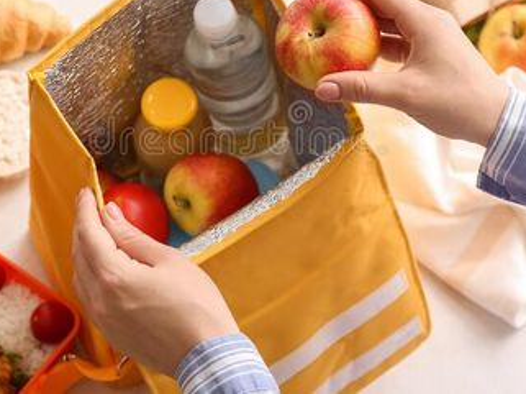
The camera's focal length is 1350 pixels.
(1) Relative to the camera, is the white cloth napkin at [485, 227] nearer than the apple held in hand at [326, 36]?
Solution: no
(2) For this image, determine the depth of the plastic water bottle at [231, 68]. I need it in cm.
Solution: 100.9 centimetres
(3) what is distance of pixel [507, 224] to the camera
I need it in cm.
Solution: 113.9 centimetres
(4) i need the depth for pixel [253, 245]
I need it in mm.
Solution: 948 millimetres
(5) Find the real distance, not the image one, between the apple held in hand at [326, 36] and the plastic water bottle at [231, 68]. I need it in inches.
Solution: 4.1 inches
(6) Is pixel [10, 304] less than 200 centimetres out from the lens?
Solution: yes
